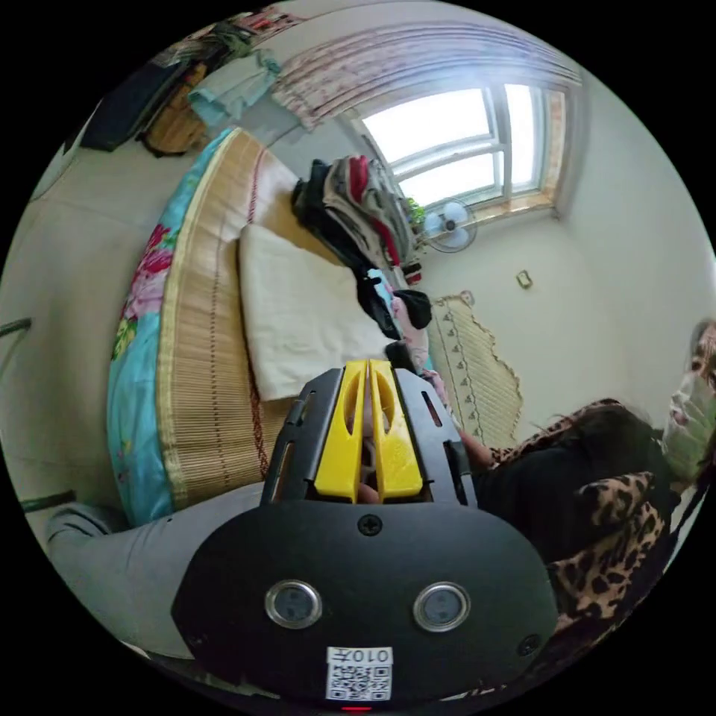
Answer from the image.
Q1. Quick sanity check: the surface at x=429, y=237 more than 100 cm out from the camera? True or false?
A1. True

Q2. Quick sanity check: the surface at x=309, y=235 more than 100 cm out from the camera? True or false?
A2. False

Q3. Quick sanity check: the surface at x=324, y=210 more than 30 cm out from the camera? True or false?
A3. True

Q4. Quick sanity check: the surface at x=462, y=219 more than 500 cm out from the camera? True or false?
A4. False

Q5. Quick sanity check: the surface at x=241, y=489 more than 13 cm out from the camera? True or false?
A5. True

